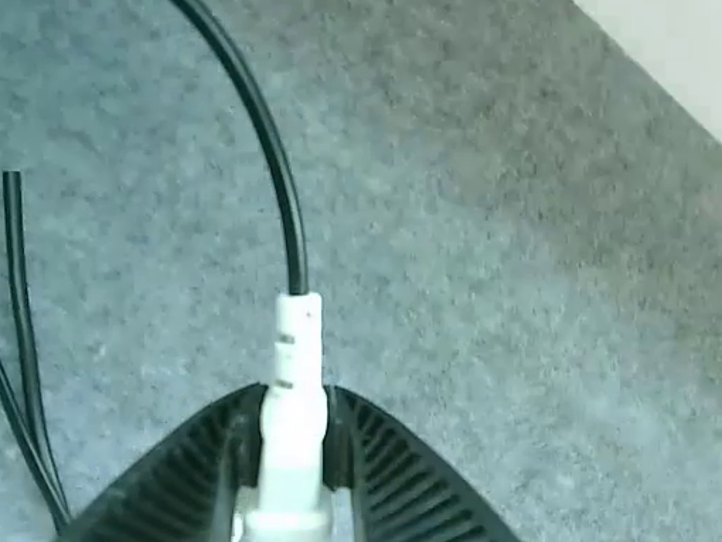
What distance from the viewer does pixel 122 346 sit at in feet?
0.74

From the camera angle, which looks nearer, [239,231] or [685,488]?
[239,231]

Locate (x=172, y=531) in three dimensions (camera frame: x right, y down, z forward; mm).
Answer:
(-26, 36, 88)

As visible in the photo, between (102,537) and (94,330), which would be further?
(94,330)

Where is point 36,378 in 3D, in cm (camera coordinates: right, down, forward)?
(-11.0, 3.6, 21.2)

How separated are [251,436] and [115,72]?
16.7 centimetres

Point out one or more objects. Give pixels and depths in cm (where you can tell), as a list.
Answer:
- white plug [293, 491]: 11.4 cm
- lead [271, 133]

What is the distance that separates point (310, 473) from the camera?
11.5 centimetres

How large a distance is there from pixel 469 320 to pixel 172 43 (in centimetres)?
16.6

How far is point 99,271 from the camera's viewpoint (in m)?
0.22

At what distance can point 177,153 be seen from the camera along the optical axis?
0.24m

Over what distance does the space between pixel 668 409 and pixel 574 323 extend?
7.4 centimetres

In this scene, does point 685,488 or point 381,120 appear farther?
point 685,488

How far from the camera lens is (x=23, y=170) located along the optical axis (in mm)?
215

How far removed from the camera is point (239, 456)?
0.11 metres

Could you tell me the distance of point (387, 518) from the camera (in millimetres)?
94

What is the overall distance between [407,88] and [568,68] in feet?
0.30

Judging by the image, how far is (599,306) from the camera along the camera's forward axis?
31.6 cm
